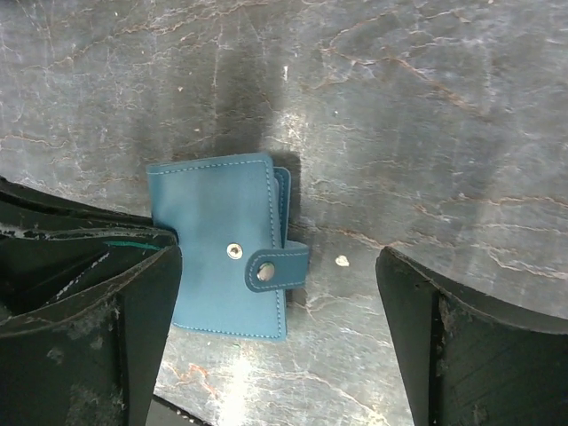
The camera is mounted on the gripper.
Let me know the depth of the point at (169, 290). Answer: 13.6cm.
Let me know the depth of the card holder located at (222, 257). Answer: 18.8cm.
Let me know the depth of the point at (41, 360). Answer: 6.3cm.
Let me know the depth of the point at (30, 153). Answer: 25.5cm.
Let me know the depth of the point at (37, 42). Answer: 23.3cm.
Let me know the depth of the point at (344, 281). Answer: 19.1cm.
